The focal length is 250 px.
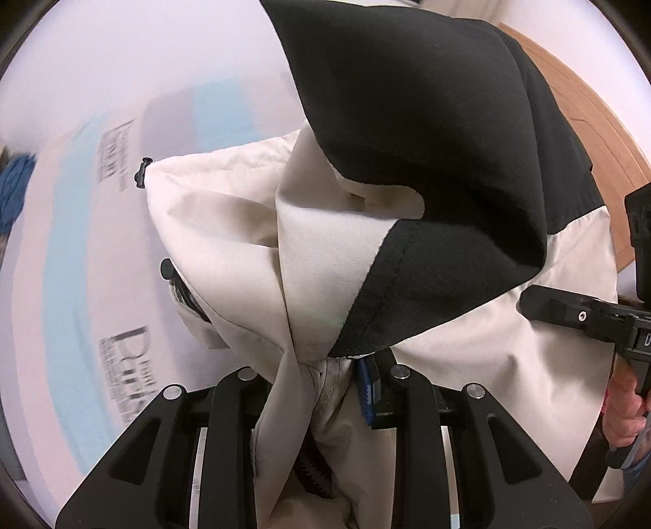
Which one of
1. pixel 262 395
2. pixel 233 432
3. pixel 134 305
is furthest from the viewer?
pixel 134 305

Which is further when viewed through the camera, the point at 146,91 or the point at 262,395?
the point at 146,91

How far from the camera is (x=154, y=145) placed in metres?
0.425

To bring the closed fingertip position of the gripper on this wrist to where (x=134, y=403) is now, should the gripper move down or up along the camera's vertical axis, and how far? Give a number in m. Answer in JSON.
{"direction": "down", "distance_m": 0.136}

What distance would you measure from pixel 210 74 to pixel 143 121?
31.6 centimetres

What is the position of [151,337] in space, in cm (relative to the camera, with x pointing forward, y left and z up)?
(25.3, 22.6, -9.1)

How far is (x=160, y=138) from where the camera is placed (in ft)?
1.433

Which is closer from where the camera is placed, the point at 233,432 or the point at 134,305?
the point at 233,432

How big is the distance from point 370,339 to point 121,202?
52.4cm

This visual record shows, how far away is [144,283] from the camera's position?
0.963 ft

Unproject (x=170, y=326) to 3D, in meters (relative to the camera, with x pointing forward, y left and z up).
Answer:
(0.270, 0.203, -0.077)

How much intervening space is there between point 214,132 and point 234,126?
0.169 ft

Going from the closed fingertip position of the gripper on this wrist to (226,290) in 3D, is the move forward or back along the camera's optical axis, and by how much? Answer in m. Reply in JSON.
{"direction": "back", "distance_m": 0.047}

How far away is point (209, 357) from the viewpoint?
268mm

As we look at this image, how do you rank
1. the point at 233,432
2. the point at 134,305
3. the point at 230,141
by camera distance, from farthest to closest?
the point at 230,141
the point at 134,305
the point at 233,432

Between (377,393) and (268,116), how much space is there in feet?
2.144

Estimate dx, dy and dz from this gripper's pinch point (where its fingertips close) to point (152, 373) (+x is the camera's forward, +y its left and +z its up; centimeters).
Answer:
(10.1, 21.7, -9.8)

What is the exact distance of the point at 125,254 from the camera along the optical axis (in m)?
0.311

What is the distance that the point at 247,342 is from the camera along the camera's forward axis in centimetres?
8.5

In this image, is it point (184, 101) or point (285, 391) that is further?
point (184, 101)

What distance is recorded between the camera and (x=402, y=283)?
2.65 inches

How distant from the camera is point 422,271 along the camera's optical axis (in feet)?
0.217

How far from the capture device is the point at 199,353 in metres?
0.265

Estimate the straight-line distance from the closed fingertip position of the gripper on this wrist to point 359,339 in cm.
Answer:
5.6

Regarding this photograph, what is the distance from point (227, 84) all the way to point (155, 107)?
0.767 feet

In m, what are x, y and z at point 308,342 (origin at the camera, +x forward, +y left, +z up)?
(0.079, 0.006, -0.025)
